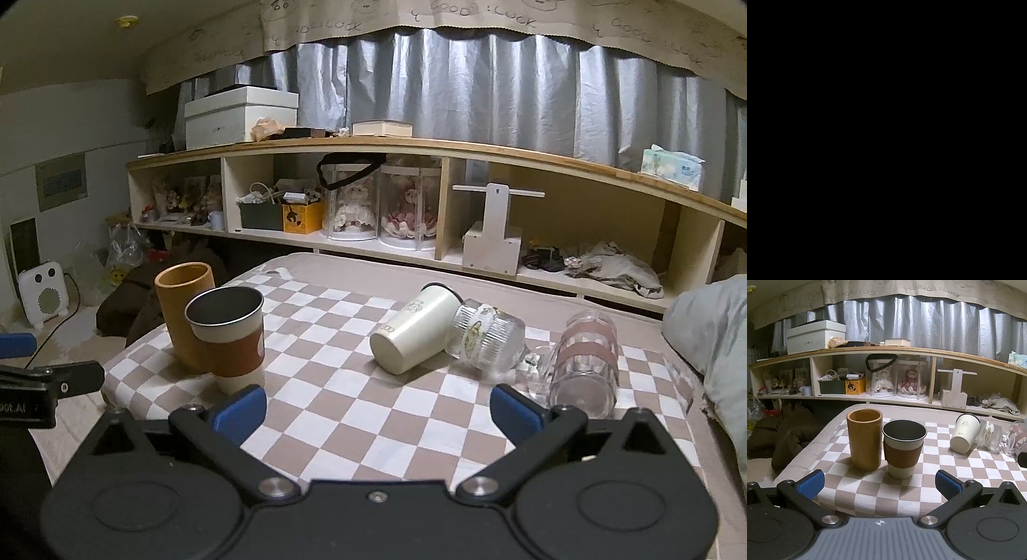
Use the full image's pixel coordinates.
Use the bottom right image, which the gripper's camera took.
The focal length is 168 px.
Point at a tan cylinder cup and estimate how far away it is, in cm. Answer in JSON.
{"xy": [864, 438], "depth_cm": 32.2}
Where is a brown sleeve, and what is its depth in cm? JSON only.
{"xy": [903, 457], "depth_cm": 30.4}
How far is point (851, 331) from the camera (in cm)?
104.4
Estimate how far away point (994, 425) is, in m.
0.40
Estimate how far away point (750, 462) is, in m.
0.77
